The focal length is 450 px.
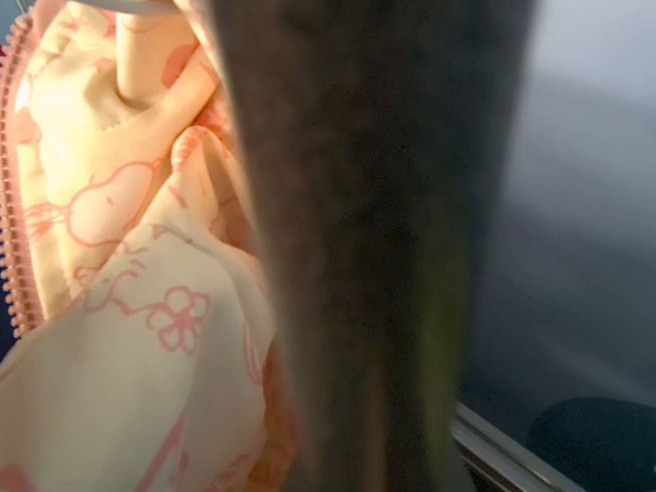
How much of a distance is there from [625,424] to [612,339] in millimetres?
74

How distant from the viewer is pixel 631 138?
0.724 feet

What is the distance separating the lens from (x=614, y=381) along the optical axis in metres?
0.329

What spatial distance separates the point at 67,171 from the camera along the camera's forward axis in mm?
160

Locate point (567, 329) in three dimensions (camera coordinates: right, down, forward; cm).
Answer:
(17.9, 5.6, 33.4)

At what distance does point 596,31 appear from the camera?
0.200 m

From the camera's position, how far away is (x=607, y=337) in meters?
0.311

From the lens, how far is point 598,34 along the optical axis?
0.201 meters

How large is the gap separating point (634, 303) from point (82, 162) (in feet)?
1.021

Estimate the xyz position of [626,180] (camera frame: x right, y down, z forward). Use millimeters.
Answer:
(167, -34, 237)

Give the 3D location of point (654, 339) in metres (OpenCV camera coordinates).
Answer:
(0.211, 0.055, 0.285)

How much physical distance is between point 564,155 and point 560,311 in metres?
0.124

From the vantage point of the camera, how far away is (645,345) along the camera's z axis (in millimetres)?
292

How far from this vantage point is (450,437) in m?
0.094

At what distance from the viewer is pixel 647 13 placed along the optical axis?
0.593 ft
